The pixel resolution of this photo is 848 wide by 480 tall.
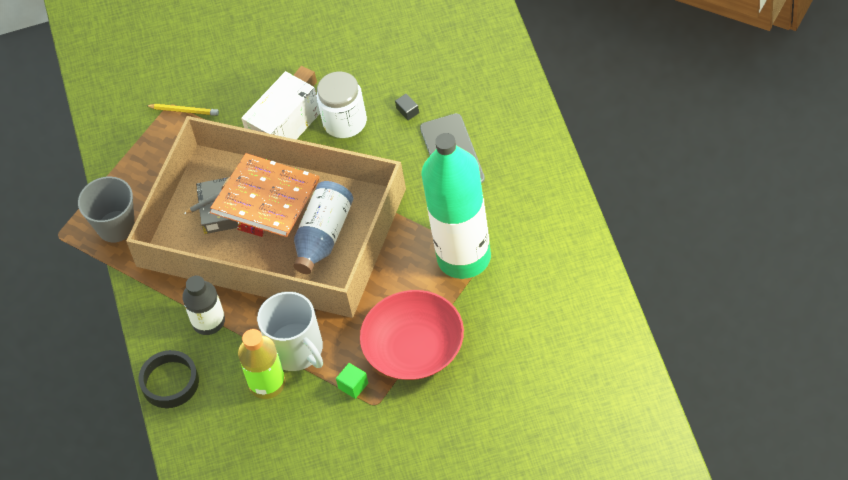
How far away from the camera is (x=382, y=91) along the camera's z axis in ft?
11.943

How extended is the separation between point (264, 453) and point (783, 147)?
1716 mm

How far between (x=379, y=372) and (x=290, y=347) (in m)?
0.148

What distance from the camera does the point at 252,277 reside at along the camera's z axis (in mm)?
3387

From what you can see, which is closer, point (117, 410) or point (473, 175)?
point (473, 175)

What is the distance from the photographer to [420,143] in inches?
140.55

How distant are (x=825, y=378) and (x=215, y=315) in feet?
4.680

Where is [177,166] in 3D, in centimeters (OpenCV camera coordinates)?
(-41.0, -12.2, 354.9)

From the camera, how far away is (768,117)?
4.600m

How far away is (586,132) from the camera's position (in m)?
4.629

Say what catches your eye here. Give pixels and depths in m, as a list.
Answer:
- mug [292, 330]: 3.383 m
- bottle [261, 365]: 3.244 m

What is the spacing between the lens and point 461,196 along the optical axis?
10.578 feet

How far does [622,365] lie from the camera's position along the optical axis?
3.290 metres

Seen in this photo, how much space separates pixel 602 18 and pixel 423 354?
1.668 meters

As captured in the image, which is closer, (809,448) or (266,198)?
(266,198)

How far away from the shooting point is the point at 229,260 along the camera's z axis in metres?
3.472

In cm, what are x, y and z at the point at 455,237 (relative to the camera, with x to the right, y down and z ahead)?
(4.9, -0.4, 331.1)

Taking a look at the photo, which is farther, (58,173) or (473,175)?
(58,173)
